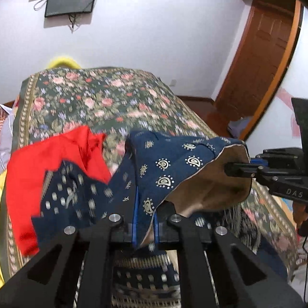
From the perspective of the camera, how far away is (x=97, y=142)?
12.28 inches

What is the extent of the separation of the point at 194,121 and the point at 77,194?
0.55 meters

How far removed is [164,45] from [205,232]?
1.66 metres

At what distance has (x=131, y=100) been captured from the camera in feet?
1.68

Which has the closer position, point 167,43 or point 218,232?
point 218,232

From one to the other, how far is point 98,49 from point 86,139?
1.21 m

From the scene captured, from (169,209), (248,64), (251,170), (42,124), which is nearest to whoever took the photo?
(169,209)

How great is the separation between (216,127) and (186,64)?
2.825 ft

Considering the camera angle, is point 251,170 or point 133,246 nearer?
point 133,246

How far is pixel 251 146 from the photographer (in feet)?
3.84

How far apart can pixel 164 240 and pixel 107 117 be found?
18.01 inches

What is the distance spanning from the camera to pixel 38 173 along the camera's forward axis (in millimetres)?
216

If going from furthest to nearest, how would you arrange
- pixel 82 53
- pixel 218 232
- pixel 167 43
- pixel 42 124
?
1. pixel 167 43
2. pixel 82 53
3. pixel 42 124
4. pixel 218 232

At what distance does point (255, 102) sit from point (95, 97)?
6.247 feet

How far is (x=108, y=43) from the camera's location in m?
1.00

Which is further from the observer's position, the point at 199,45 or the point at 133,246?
the point at 199,45

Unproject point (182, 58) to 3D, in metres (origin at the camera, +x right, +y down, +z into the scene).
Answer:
(0.351, -1.121, 1.436)

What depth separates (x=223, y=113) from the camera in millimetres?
2030

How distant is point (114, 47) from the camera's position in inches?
41.74

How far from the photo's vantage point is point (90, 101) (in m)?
0.48

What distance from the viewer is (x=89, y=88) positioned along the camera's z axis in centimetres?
50.9

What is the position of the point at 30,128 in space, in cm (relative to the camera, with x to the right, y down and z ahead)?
(-38.4, -8.1, 33.4)

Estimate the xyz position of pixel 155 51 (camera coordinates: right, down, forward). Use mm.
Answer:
(29, -1062, 1263)
